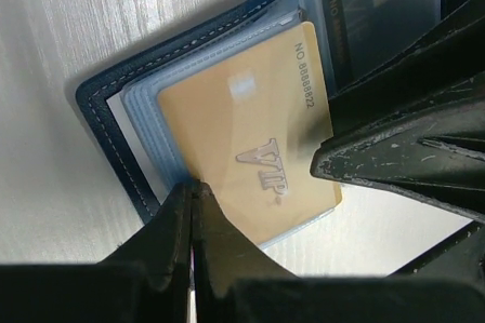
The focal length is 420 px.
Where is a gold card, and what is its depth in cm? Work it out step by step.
Location: (247, 119)
Endpoints: (194, 175), (329, 110)
Size in the image = sqrt((329 - 194)^2 + (175 - 110)^2) = 150 px
Actual size: about 5.3 cm
Depth = focal length * actual size / size in the image = 420 * 5.3 / 150 = 14.8 cm
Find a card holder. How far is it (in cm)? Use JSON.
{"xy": [99, 90], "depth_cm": 12.3}
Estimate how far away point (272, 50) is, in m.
0.132
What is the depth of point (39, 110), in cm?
11.8
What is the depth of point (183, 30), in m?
0.129
